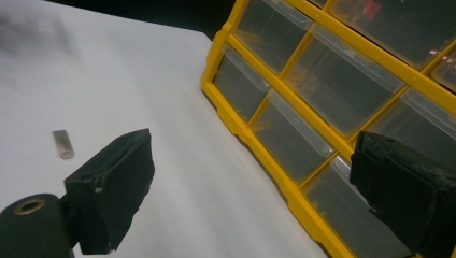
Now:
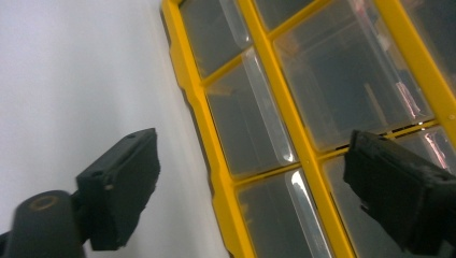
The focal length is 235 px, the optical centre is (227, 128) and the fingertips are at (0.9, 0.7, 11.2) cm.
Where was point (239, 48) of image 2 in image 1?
[263, 93]
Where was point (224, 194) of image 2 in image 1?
[295, 197]
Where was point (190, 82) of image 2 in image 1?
[239, 128]
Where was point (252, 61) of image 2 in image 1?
[275, 97]
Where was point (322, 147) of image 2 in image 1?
[347, 133]
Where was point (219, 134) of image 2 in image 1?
[274, 156]
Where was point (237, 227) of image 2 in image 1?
[314, 219]
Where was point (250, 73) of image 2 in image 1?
[277, 105]
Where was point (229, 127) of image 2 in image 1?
[279, 148]
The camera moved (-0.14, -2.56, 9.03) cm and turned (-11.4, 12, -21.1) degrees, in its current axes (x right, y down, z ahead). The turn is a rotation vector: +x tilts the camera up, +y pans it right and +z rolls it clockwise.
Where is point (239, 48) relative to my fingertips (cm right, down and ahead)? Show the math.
In image 1: (263, 93)
Lens distortion: small
Without the rotation = (263, 93) rotated by (11.4, -12, 21.1) degrees = (234, 52)
Parallax in x = 234 - 239 = -5 px, too small to triangulate
Depth by eye ~ 24.2 cm
Right of the camera = (x - centre x) * depth / focal length = (239 - 227) * 24.2 / 235 = 1.2 cm
Down from the camera = (y - centre y) * depth / focal length = (48 - 128) * 24.2 / 235 = -8.2 cm
From the fingertips = (right, down, depth) - fingertips = (1.2, -8.2, 24.2) - (0.9, 0.7, 11.2) = (0.3, -8.9, 13.0) cm
Between the fingers? no
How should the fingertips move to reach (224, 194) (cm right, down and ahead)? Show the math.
In image 1: (295, 197)
Lens distortion: small
Without the rotation = (295, 197) rotated by (11.4, -12, 21.1) degrees = (224, 158)
Parallax in y = 158 - 194 = -36 px
Pixels from centre = 158 - 128 = 30 px
Depth = (focal length * move down - pixels from centre * move ahead) / parallax = (235 * (-2.56) - 30 * 9.03) / (-36) = (-601.6 - 270.9) / (-36) = -872.5 / (-36) = 24.2 cm
Right of the camera = (x - centre x) * depth / focal length = (224 - 227) * 24.2 / 235 = -0.3 cm
Down from the camera = (y - centre y) * depth / focal length = (194 - 128) * 24.2 / 235 = 6.8 cm
From the fingertips = (right, down, depth) - fingertips = (-0.3, 6.8, 24.2) - (0.9, 0.7, 11.2) = (-1.2, 6.1, 13.0) cm
Between the fingers? no
